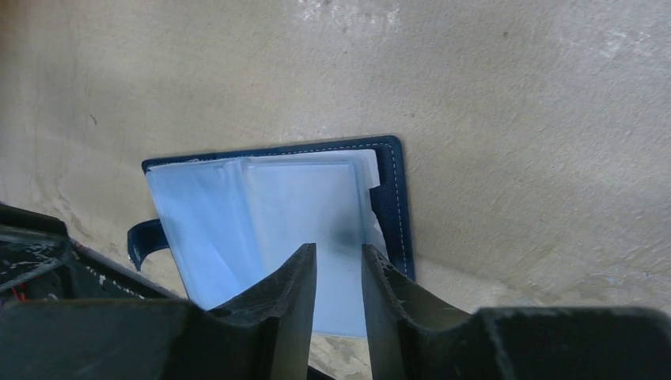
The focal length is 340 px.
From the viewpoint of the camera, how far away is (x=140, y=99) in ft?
0.63

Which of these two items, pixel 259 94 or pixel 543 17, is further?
pixel 259 94

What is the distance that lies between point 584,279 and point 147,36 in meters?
0.23

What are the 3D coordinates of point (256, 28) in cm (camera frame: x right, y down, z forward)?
(-3.8, -7.3, 15.1)

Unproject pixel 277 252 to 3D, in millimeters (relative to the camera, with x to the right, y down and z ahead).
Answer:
(-33, 30, 176)

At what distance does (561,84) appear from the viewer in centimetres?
11.6

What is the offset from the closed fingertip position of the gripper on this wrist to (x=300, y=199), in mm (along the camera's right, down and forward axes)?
(-17, -24, 12)

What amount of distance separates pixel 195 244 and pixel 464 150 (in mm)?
159

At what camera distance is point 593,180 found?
4.80 inches

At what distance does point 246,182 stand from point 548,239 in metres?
0.14

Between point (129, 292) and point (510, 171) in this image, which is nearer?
point (510, 171)

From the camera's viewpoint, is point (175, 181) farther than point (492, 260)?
Yes

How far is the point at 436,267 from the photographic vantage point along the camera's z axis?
0.521 ft

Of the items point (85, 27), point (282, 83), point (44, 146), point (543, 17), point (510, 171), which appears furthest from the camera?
point (44, 146)

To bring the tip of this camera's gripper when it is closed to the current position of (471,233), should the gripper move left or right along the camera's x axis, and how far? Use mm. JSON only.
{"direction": "right", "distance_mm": 57}

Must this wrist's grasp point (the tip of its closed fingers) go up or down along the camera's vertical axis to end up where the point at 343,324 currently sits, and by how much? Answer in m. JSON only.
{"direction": "down", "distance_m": 0.041}

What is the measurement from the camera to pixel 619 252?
0.13 m

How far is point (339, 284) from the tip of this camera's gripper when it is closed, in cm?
2.8

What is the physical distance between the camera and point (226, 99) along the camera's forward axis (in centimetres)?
17.1

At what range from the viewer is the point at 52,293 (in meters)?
0.29

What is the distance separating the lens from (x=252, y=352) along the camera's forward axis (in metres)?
0.05

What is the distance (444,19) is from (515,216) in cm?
8.0

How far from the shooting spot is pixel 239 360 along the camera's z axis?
0.161 feet

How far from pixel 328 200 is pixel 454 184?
2.16 inches

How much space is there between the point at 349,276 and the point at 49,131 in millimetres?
236

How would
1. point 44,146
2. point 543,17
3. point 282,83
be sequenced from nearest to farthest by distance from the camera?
point 543,17 < point 282,83 < point 44,146

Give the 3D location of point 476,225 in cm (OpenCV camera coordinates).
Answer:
(5.7, 1.3, 14.4)
